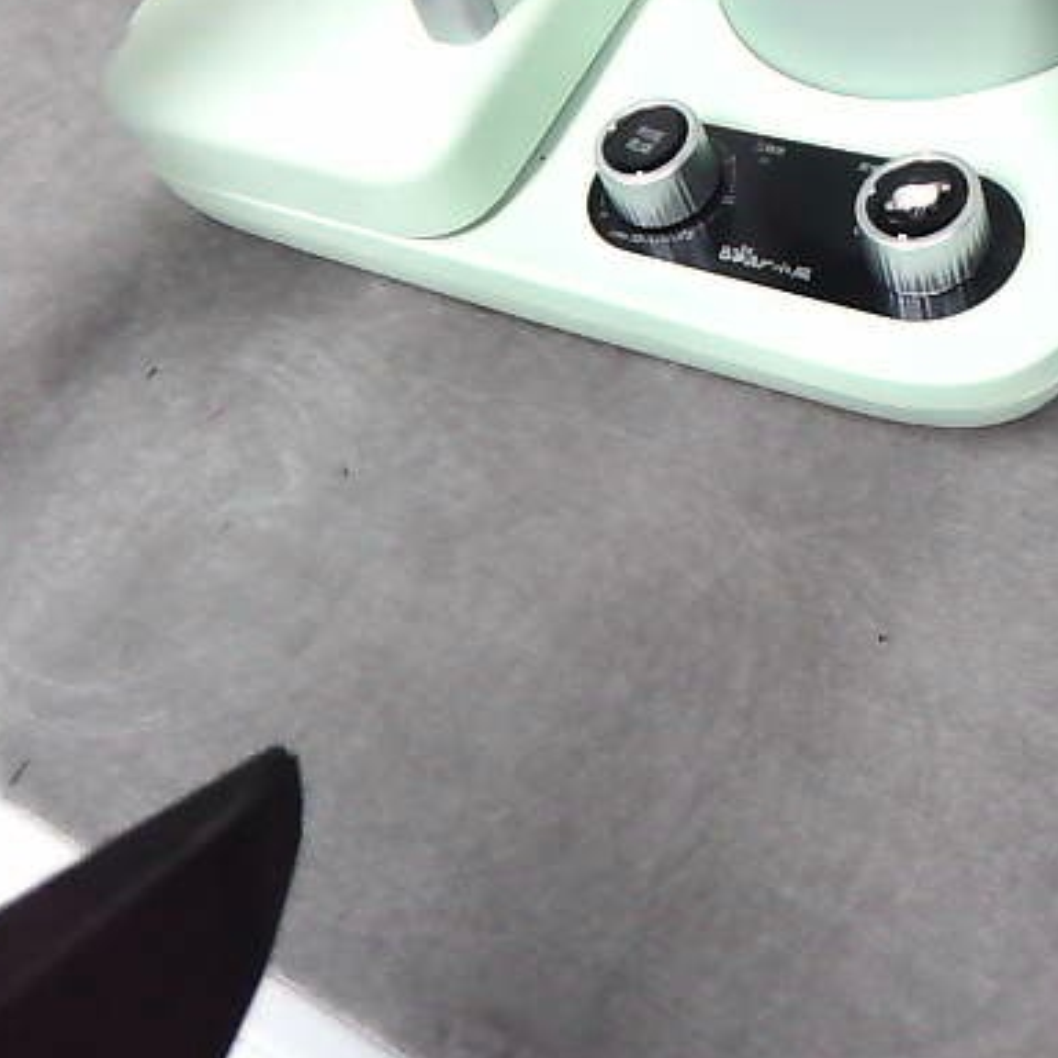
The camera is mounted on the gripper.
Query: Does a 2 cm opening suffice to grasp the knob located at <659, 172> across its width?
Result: no
